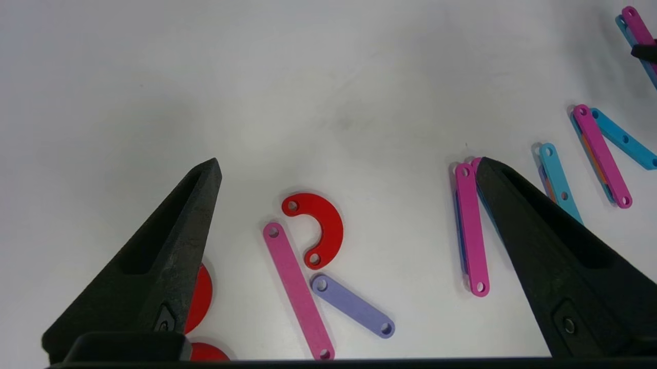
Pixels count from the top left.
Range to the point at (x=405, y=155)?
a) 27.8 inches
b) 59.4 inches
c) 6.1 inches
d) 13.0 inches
d
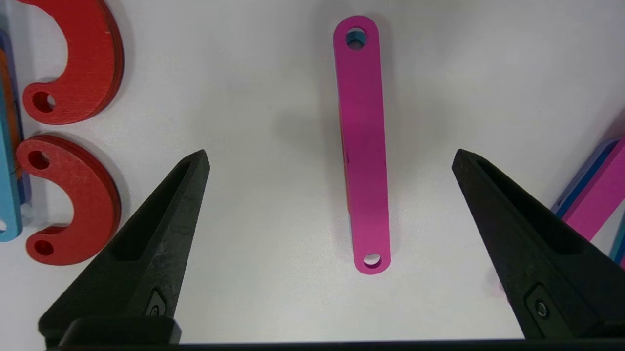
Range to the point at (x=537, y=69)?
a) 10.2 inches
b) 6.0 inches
b
